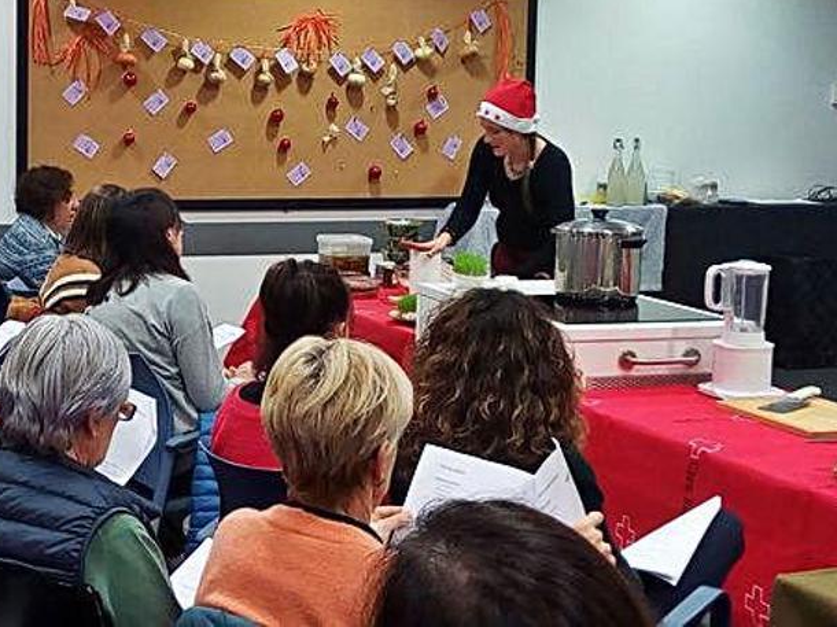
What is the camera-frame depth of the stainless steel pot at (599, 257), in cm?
356.4
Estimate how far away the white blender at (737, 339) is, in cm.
323.6
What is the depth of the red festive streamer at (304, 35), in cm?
606.2
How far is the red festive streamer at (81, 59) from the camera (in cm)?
582.4
